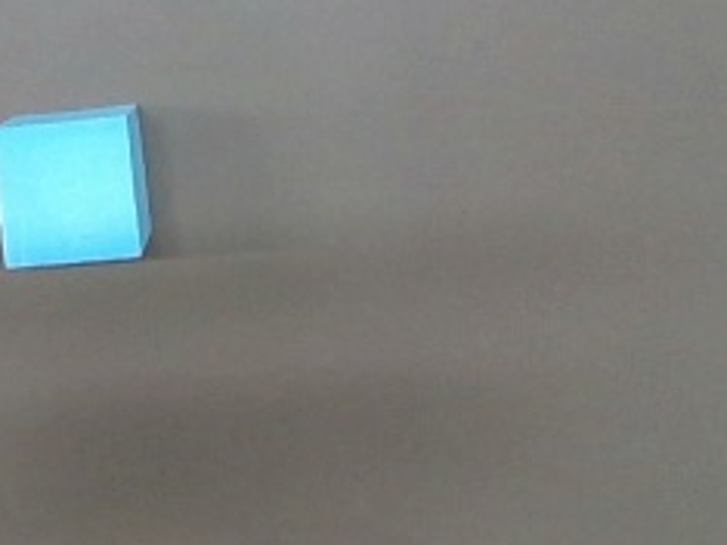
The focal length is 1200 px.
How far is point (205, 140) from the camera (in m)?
0.561
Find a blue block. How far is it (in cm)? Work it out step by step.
Position in the image: (72, 202)
Opposite edges: (63, 115), (78, 260)
Apparent span = sqrt((78 - 63)^2 + (260 - 115)^2) = 146 px
Physical span: about 6.4 cm
Depth = focal length * physical span / apparent span = 1200 * 6.4 / 146 = 52.6 cm
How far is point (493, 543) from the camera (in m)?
0.589
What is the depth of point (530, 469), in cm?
58.2
